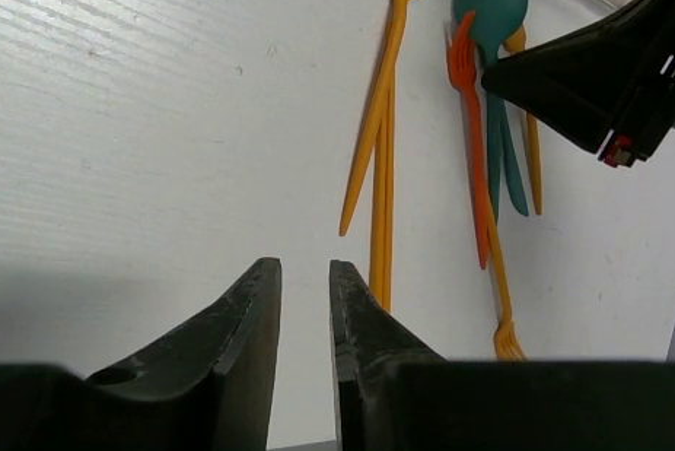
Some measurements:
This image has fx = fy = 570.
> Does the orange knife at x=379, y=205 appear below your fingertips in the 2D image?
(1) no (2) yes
1
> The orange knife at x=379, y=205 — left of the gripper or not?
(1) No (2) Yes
1
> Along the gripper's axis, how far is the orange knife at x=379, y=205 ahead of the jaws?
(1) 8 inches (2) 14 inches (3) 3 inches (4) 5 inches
4
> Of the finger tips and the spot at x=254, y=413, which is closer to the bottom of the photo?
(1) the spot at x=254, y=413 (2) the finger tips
1
